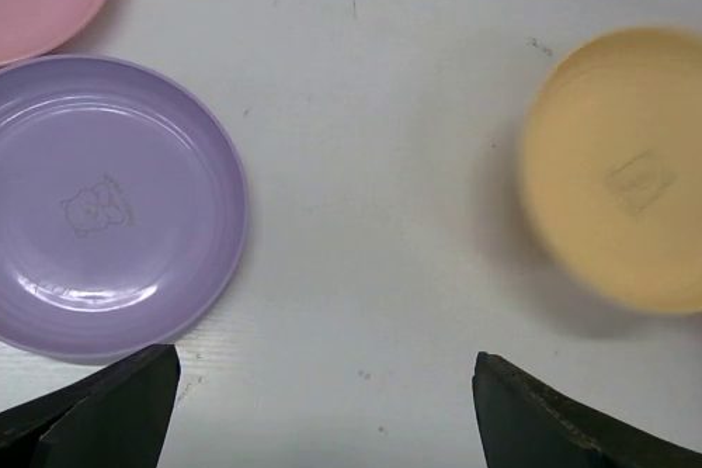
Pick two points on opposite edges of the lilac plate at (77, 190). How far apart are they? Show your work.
Real span ≈ 19.5 cm
Edges: (37, 352), (118, 61)
Span in the image = sqrt((118 - 37)^2 + (352 - 61)^2) = 302 px
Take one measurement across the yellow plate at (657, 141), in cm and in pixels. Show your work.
Real span ≈ 19.3 cm
Edges: (657, 28), (657, 311)
Span in the image = 311 - 28 = 283 px
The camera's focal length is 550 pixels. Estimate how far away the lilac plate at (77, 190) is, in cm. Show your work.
Depth = focal length * real span / span in the image = 550 * 19.5 / 302 = 35.5 cm
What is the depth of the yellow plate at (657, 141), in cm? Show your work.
Depth = focal length * real span / span in the image = 550 * 19.3 / 283 = 37.5 cm
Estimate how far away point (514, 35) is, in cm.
48.4
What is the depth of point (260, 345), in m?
0.382
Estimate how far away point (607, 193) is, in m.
0.378
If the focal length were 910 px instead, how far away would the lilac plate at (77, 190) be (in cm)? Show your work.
Depth = focal length * real span / span in the image = 910 * 19.5 / 302 = 58.8 cm
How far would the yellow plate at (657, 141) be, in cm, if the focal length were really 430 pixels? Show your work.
Depth = focal length * real span / span in the image = 430 * 19.3 / 283 = 29.3 cm
